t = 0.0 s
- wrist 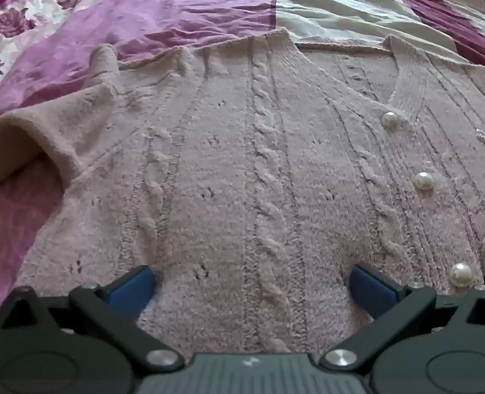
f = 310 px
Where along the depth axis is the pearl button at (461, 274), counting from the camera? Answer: roughly 12.7 centimetres
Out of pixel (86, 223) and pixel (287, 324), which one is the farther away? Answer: pixel (86, 223)
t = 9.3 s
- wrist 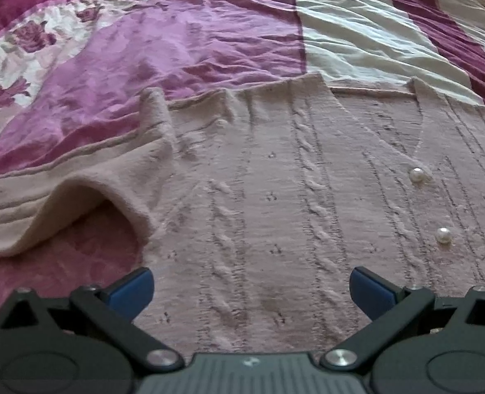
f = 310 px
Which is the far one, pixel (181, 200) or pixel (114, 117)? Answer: pixel (114, 117)
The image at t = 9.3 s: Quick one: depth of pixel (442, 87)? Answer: roughly 36.3 centimetres
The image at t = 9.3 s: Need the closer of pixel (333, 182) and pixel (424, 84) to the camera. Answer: pixel (333, 182)
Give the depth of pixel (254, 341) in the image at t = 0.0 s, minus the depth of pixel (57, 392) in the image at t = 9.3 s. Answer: 7.7 centimetres
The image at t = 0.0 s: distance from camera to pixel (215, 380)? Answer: roughly 5.4 centimetres
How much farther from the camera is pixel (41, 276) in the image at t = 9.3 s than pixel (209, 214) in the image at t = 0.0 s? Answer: 2.7 centimetres
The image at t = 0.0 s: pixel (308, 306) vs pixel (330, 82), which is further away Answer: pixel (330, 82)
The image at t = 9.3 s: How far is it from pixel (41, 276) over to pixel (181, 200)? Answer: roughly 12.9 centimetres
